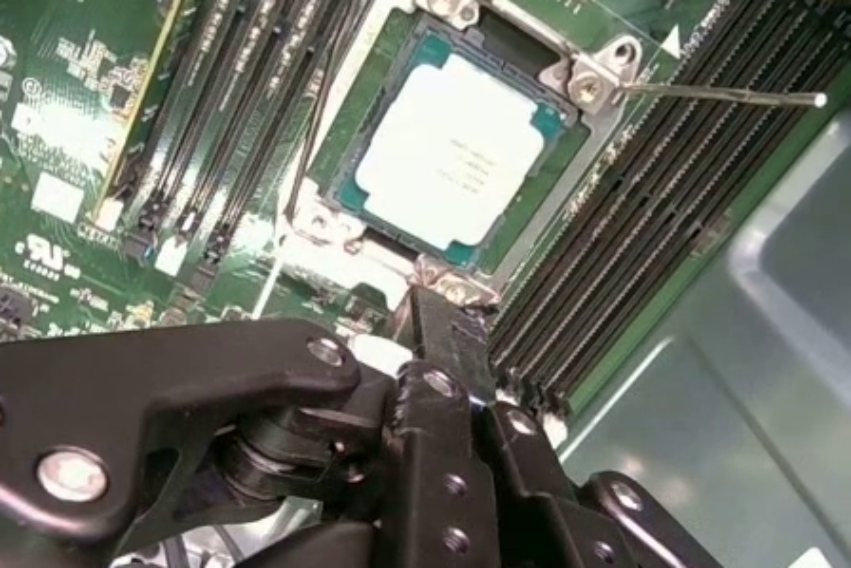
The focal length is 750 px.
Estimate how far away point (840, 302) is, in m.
0.191
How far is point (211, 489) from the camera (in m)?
0.106
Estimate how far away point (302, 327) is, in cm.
11.7
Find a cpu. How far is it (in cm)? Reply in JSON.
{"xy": [458, 141], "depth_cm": 20.8}
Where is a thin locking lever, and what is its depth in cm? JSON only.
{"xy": [724, 95], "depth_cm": 16.3}
